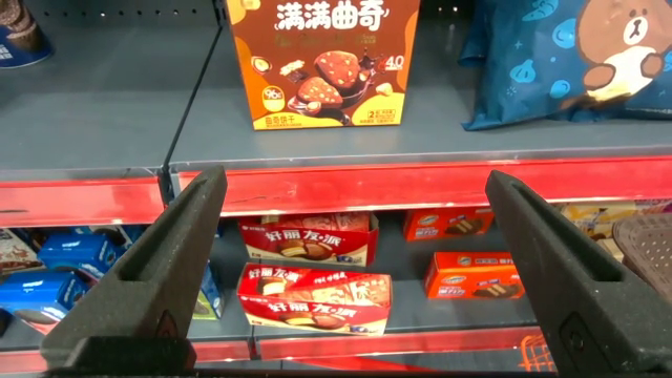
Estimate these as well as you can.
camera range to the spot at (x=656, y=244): 31.2 centimeters.
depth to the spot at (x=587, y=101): 29.0 centimeters.
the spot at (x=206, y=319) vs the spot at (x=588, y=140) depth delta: 32.1 centimeters.
